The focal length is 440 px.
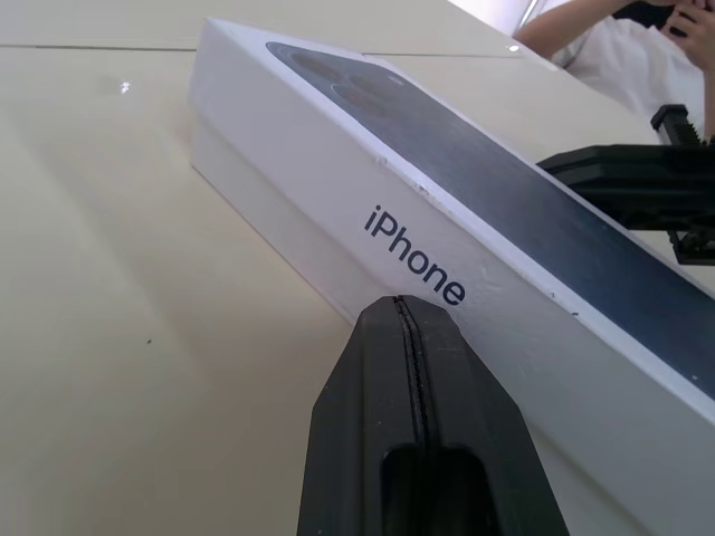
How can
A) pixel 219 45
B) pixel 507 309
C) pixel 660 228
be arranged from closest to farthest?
pixel 507 309
pixel 219 45
pixel 660 228

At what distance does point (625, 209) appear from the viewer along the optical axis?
0.536 ft

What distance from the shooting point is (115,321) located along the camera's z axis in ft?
0.335

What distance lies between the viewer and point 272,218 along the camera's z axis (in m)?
0.124

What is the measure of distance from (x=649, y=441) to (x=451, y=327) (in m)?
0.041

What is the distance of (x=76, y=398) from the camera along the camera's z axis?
0.089 meters

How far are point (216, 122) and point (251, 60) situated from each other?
0.020 meters

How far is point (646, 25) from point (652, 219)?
0.972 meters

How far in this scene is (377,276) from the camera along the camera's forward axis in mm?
102

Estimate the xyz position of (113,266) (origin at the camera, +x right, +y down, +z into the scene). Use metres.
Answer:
(-0.063, -0.001, 0.112)

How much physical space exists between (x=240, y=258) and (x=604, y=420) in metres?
0.098

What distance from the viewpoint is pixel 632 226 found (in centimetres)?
16.8

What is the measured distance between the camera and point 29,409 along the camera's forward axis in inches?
3.36

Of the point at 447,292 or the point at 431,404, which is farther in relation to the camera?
the point at 447,292

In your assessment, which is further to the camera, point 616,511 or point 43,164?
point 43,164

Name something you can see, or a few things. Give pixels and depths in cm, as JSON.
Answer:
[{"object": "white box", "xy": [263, 207], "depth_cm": 12.5}, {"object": "person", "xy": [602, 45], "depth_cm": 86.5}]

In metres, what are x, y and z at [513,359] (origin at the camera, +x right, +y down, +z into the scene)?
(0.031, 0.018, 0.086)

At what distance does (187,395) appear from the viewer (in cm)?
9.6
